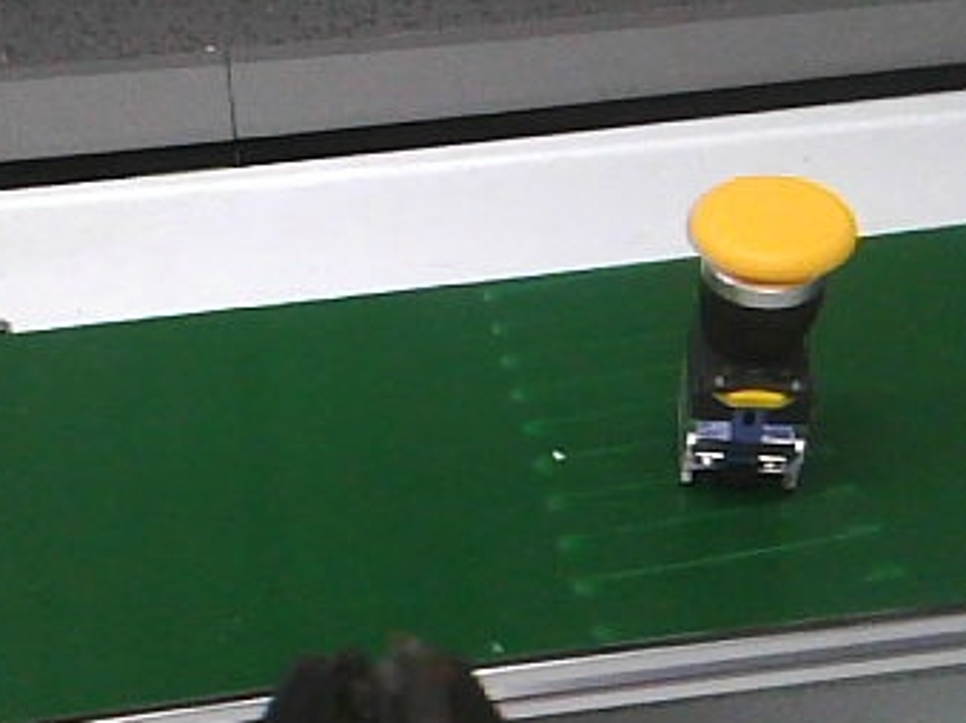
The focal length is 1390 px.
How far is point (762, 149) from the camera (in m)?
0.62
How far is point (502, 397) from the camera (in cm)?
39.6
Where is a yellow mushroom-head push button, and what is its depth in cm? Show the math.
Position in the image: (773, 234)
Edge pixels: (763, 481), (774, 177)
Apparent size = √((774 − 763)² + (481 − 177)²) = 304 px
Physical size ≈ 7.6 cm
Depth = focal length × physical size ÷ apparent size = 1390 × 7.6 ÷ 304 = 34.8 cm
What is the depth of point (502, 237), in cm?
57.4
